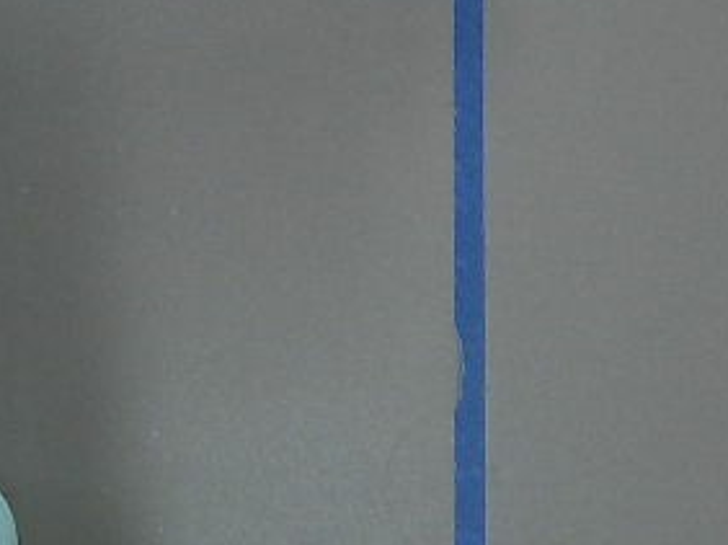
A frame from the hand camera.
| the surface at (308, 463) camera distance | 15.7 inches |
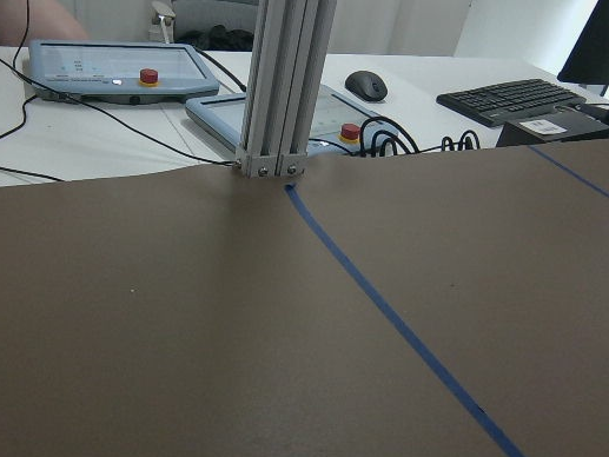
| the surface at (462, 411) camera distance | 13.7 inches |
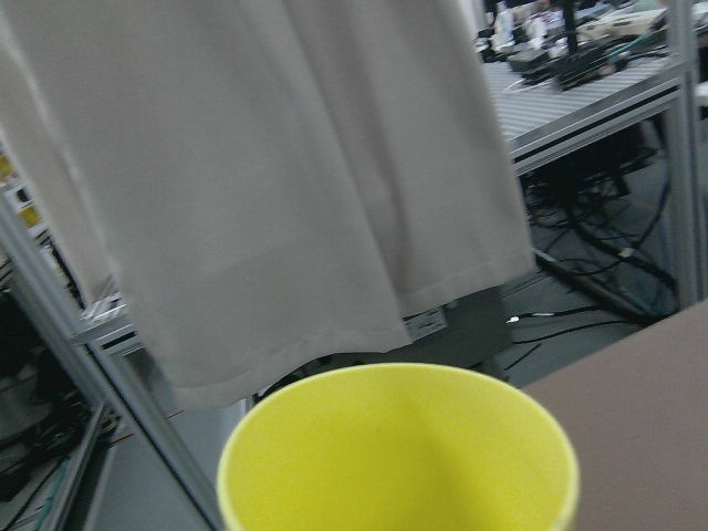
| the surface at (506, 512) camera distance | 5.4 inches |
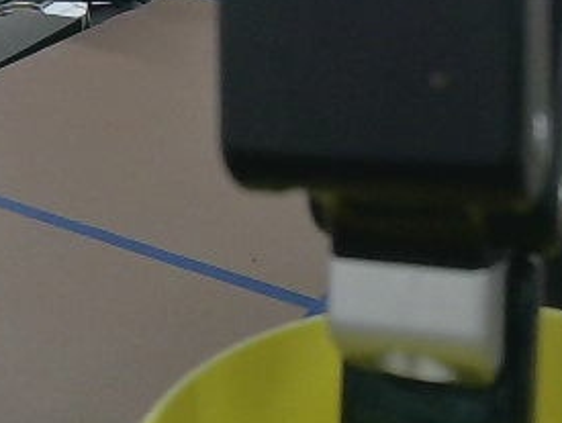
| the surface at (317, 29) camera distance | 3.9 inches |
